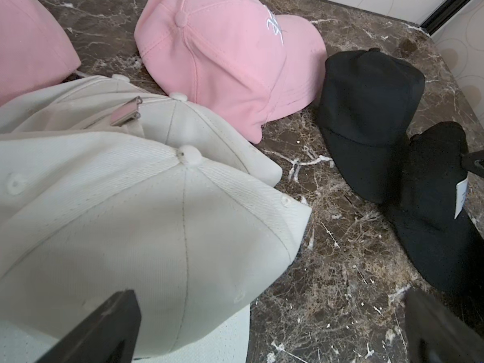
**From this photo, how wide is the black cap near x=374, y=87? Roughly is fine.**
0.13 m

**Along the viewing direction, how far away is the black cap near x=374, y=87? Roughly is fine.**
0.36 m

